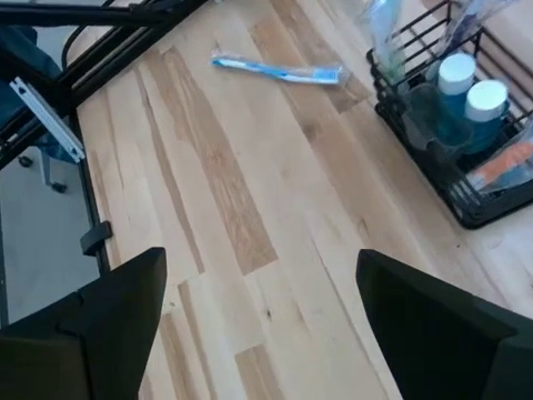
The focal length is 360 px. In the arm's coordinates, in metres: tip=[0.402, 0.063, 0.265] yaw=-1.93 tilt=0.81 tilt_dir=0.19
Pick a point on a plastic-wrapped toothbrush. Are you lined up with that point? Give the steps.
Plastic-wrapped toothbrush: at (320, 76)
Going straight down, the gripper lands at: (377, 299)
Error right in the image: about -0.033 m
Error up in the image: about 0.253 m
Image right, in the arm's axes = (cos(yaw), sin(yaw)) = (cos(-1.93), sin(-1.93)) = (-0.352, -0.936)
Image up, in the arm's axes = (-sin(yaw), cos(yaw)) = (0.936, -0.352)
Move = error right * image right + error up * image up = -0.033 * (-0.352, -0.936) + 0.253 * (0.936, -0.352) = (0.248, -0.058) m
Target = tip + move = (0.402, 0.063) + (0.248, -0.058) = (0.650, 0.005) m
Length of the move = sqrt(0.248^2 + (-0.058)^2) = 0.255 m
Lined up (within 0.02 m)? 0.255 >= 0.02, so no
